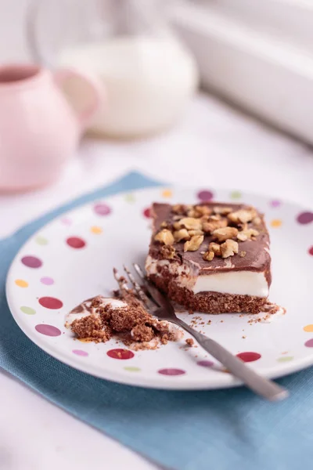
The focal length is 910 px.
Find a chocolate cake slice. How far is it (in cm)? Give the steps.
Location: (211, 256)
Edge pixels: (153, 229), (269, 284)
Apparent size = √((269 − 153)² + (284 − 229)²) = 128 px
Physical size ≈ 8.9 cm
Distance = focal length × physical size ÷ apparent size = 910 × 8.9 ÷ 128 = 63.3 cm
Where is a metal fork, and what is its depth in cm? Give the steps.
Location: (203, 340)
Edge pixels: (114, 269), (280, 399)
Apparent size = √((280 − 114)² + (399 − 269)²) = 211 px
Physical size ≈ 12.8 cm
Distance = focal length × physical size ÷ apparent size = 910 × 12.8 ÷ 211 = 55.2 cm
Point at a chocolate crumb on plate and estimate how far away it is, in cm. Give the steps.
Location: (120, 323)
Edge pixels: (68, 313), (181, 334)
Apparent size = √((181 − 68)² + (334 − 313)²) = 115 px
Physical size ≈ 7.5 cm
Distance = focal length × physical size ÷ apparent size = 910 × 7.5 ÷ 115 = 59.3 cm
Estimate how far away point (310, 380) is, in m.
0.573
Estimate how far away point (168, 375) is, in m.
0.544
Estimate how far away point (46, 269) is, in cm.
65.8
